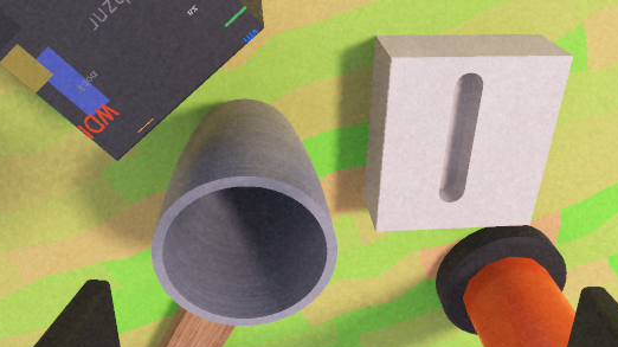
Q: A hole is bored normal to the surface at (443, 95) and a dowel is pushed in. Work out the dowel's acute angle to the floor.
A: 90°.
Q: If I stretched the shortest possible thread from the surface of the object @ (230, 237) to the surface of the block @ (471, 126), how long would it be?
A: 4cm.
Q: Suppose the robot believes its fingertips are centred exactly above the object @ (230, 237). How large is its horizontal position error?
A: 6cm.
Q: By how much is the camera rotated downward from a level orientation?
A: 61°.
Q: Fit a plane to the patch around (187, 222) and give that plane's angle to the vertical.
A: 5°.
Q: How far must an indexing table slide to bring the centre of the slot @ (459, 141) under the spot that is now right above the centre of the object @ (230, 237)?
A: 12cm.
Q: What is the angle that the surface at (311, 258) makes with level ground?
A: 89°.
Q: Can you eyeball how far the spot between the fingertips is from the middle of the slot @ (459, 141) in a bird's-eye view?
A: 10cm.
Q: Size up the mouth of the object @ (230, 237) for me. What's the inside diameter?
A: 7cm.
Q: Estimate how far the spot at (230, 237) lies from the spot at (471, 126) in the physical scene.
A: 15cm.
